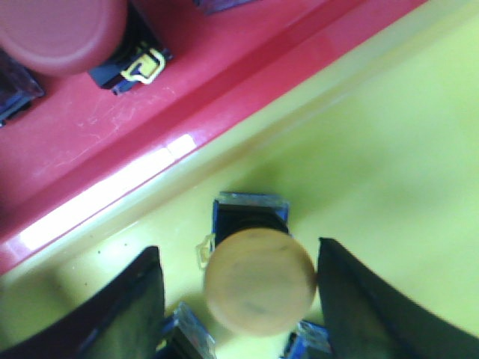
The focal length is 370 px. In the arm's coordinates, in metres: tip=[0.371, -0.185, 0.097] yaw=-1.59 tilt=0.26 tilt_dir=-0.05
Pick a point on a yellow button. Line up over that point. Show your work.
Yellow button: pixel (260, 281)
Going straight down, the gripper lands at: (246, 265)
Gap right in the image ≈ 0.004 m
Gap up in the image ≈ -0.006 m
Image right, in the arm's axes = (cos(yaw), sin(yaw)) = (cos(-1.59), sin(-1.59)) = (-0.019, -1.000)
Image up, in the arm's axes = (-sin(yaw), cos(yaw)) = (1.000, -0.019)
Move = gap right · image right + gap up · image up = 0.004 · (-0.019, -1.000) + (-0.006) · (1.000, -0.019) = (-0.006, -0.004) m
New position = tip + move = (0.371, -0.185) + (-0.006, -0.004) = (0.365, -0.189) m
Distance to move = √((-0.006)² + (-0.004)²) = 0.007 m
Lined up already (within 0.02 m)? 0.007 < 0.02, so yes
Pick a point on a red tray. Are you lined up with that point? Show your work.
Red tray: pixel (150, 134)
Going straight down, the gripper lands at: (246, 265)
Gap right in the image ≈ -0.042 m
Gap up in the image ≈ 0.044 m
Image right, in the arm's axes = (cos(yaw), sin(yaw)) = (cos(-1.59), sin(-1.59)) = (-0.019, -1.000)
Image up, in the arm's axes = (-sin(yaw), cos(yaw)) = (1.000, -0.019)
Move = gap right · image right + gap up · image up = -0.042 · (-0.019, -1.000) + 0.044 · (1.000, -0.019) = (0.045, 0.041) m
New position = tip + move = (0.371, -0.185) + (0.045, 0.041) = (0.416, -0.144) m
Distance to move = √(0.045² + 0.041²) = 0.061 m
Lined up (within 0.02 m)? 0.061 ≥ 0.02, so no
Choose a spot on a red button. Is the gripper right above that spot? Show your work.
Red button: pixel (60, 30)
Going straight down, the gripper lands at: (246, 265)
Gap right in the image ≈ -0.050 m
Gap up in the image ≈ 0.074 m
Image right, in the arm's axes = (cos(yaw), sin(yaw)) = (cos(-1.59), sin(-1.59)) = (-0.019, -1.000)
Image up, in the arm's axes = (-sin(yaw), cos(yaw)) = (1.000, -0.019)
Move = gap right · image right + gap up · image up = -0.050 · (-0.019, -1.000) + 0.074 · (1.000, -0.019) = (0.075, 0.049) m
New position = tip + move = (0.371, -0.185) + (0.075, 0.049) = (0.446, -0.136) m
Distance to move = √(0.075² + 0.049²) = 0.090 m
Lined up (within 0.02 m)? 0.090 ≥ 0.02, so no
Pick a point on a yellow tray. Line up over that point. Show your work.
Yellow tray: pixel (389, 149)
Going straight down, the gripper lands at: (246, 265)
Gap right in the image ≈ 0.077 m
Gap up in the image ≈ 0.033 m
Image right, in the arm's axes = (cos(yaw), sin(yaw)) = (cos(-1.59), sin(-1.59)) = (-0.019, -1.000)
Image up, in the arm's axes = (-sin(yaw), cos(yaw)) = (1.000, -0.019)
Move = gap right · image right + gap up · image up = 0.077 · (-0.019, -1.000) + 0.033 · (1.000, -0.019) = (0.032, -0.078) m
New position = tip + move = (0.371, -0.185) + (0.032, -0.078) = (0.403, -0.263) m
Distance to move = √(0.032² + (-0.078)²) = 0.084 m
Lined up already (within 0.02 m)? 0.084 ≥ 0.02, so no
